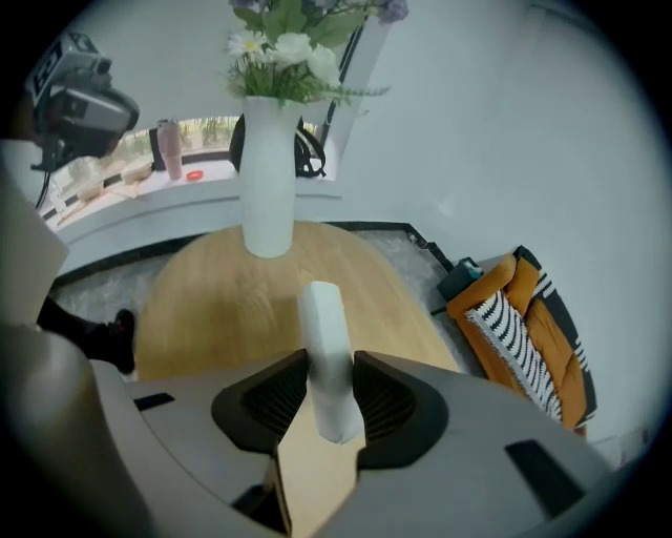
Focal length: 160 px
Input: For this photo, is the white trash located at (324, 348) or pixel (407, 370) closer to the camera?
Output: pixel (407, 370)
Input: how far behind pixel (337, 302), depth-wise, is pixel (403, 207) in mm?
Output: about 1088 millimeters
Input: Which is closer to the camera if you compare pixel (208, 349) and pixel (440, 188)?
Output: pixel (208, 349)
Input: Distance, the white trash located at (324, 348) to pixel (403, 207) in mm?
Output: about 1389 millimeters
